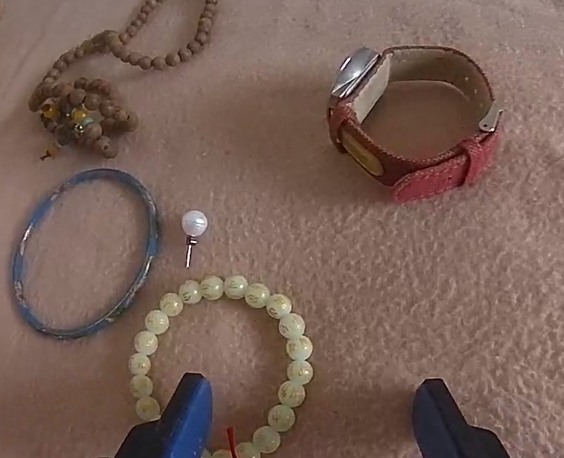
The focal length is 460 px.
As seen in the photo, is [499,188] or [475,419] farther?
[499,188]

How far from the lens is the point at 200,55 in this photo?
0.670ft

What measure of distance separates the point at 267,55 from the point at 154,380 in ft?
0.463

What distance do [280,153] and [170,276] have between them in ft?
0.193

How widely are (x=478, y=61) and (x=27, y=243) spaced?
8.05 inches

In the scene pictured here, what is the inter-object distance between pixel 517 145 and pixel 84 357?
171mm

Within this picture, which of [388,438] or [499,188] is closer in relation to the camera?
[388,438]

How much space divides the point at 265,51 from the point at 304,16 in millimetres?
30

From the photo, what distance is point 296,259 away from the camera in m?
0.145

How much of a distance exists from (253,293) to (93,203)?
0.083 m

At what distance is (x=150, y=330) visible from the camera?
0.460ft

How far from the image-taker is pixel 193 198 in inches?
6.47

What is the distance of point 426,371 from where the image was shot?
120mm

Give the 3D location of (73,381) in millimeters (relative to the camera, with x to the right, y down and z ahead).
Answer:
(-74, 52, 141)

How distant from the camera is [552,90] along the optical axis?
0.508 feet

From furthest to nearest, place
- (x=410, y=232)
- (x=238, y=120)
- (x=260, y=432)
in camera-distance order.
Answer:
(x=238, y=120) → (x=410, y=232) → (x=260, y=432)

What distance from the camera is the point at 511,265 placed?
12.8cm

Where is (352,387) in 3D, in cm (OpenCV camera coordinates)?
(2.0, 4.5, 12.3)

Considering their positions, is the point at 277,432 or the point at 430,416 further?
the point at 277,432

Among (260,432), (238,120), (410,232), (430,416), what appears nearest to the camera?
(430,416)

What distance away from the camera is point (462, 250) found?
0.440ft

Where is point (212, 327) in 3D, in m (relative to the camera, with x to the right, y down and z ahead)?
(-0.022, 0.031, 0.140)

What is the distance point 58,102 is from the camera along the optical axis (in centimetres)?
17.4
